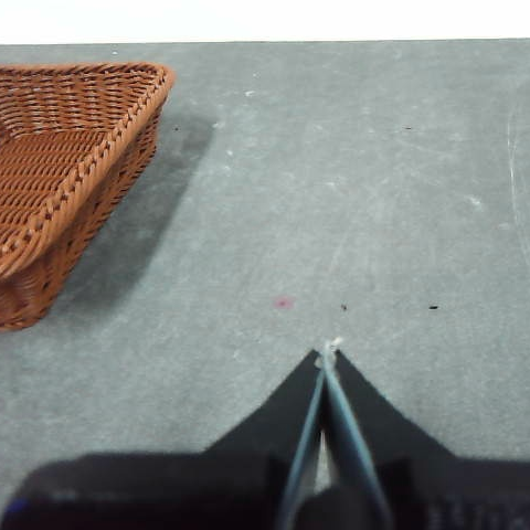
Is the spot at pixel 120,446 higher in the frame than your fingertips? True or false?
false
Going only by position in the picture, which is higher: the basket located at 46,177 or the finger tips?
the basket located at 46,177
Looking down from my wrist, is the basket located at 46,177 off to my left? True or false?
true
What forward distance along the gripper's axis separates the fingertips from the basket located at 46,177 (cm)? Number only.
28.3
